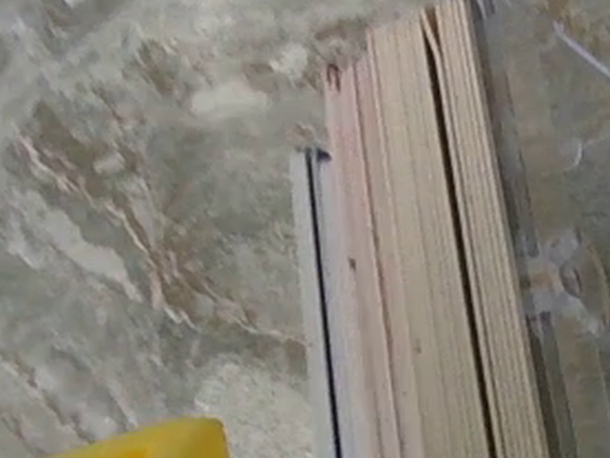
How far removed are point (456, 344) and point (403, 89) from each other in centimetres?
4.4

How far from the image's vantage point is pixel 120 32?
1.199 feet

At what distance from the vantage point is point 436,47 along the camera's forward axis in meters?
0.14

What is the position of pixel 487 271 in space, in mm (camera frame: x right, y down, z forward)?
(28, 6, 129)

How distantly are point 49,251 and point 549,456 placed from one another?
0.28m

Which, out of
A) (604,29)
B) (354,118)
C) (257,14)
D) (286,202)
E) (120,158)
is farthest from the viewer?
(120,158)

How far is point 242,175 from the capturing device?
1.013ft

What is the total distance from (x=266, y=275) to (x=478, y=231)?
16.8 cm

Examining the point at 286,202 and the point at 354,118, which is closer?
the point at 354,118

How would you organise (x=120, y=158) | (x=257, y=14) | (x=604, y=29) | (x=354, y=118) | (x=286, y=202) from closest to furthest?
1. (x=354, y=118)
2. (x=604, y=29)
3. (x=286, y=202)
4. (x=257, y=14)
5. (x=120, y=158)

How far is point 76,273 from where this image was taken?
0.36 meters

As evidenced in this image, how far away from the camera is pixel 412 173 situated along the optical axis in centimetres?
14.1

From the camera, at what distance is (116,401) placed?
33.2cm

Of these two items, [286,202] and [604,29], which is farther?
[286,202]

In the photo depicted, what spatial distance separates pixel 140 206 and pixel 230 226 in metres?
0.05

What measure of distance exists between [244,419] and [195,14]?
0.498ft

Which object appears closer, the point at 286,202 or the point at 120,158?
the point at 286,202

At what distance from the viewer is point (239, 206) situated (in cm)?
30.7

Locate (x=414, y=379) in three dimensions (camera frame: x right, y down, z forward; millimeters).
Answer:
(17, 23, 136)

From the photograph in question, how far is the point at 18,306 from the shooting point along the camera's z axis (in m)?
0.38

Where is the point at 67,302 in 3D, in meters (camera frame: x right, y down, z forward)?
(-0.089, 0.027, 0.359)

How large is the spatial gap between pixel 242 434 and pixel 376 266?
0.16 m

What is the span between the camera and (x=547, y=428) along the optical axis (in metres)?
0.12
